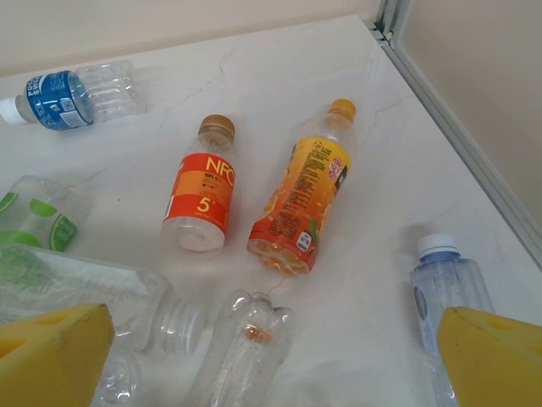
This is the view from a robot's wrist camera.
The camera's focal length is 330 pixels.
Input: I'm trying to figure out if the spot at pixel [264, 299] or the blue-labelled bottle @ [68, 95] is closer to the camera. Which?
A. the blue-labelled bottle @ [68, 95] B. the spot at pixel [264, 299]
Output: B. the spot at pixel [264, 299]
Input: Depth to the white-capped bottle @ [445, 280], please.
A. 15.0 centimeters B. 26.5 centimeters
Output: B. 26.5 centimeters
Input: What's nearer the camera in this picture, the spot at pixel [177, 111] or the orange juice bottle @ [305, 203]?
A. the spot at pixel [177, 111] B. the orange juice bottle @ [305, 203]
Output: B. the orange juice bottle @ [305, 203]
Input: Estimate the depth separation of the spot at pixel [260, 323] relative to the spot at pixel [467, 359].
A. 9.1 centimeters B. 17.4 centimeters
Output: B. 17.4 centimeters
